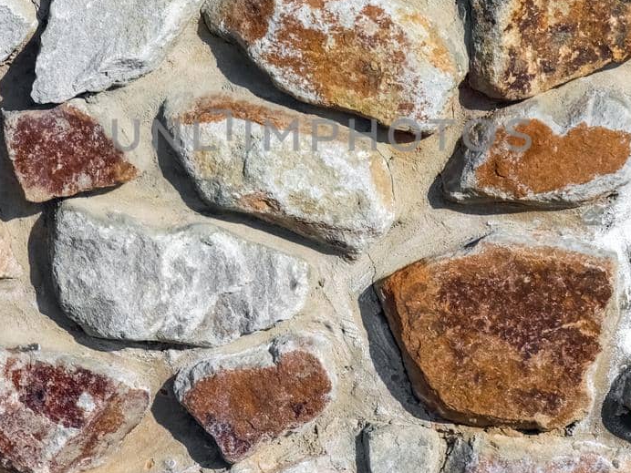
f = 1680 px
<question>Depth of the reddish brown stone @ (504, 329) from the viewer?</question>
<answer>It's 140 cm away.</answer>
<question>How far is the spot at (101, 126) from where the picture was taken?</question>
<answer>The camera is 137 cm from the spot at (101, 126).</answer>
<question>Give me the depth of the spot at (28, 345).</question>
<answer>Estimated at 143 cm.</answer>
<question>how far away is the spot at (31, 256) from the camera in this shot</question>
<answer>It's 142 cm away.</answer>
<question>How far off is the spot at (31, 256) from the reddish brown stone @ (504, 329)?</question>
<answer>Straight line: 40 cm.</answer>
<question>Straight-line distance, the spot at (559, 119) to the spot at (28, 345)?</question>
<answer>49 cm or so.</answer>
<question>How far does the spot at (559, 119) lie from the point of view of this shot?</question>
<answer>I'd estimate 135 cm.</answer>
